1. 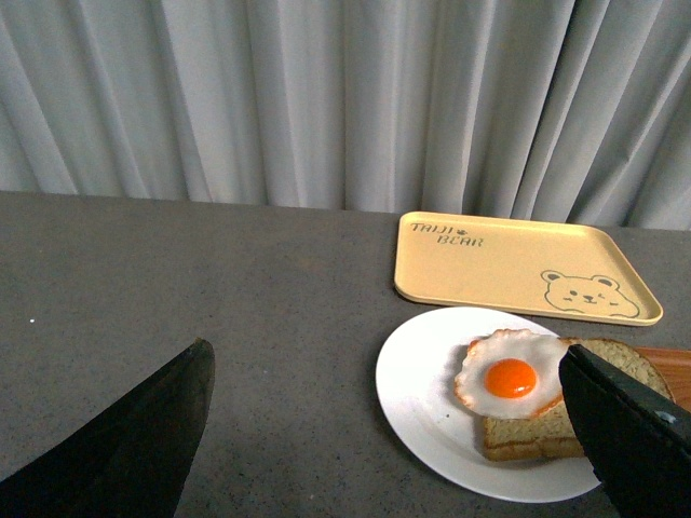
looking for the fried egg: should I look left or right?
right
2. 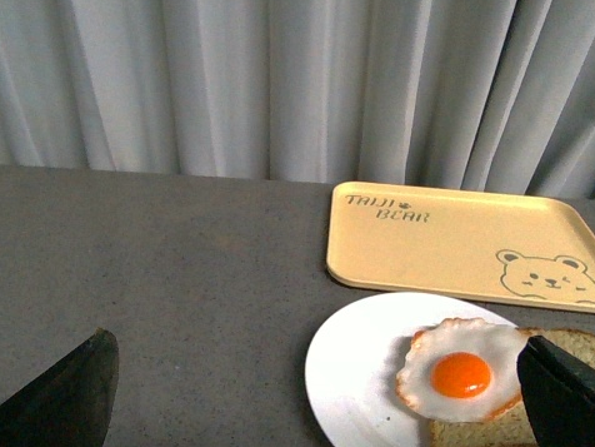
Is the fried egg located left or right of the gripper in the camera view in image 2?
right
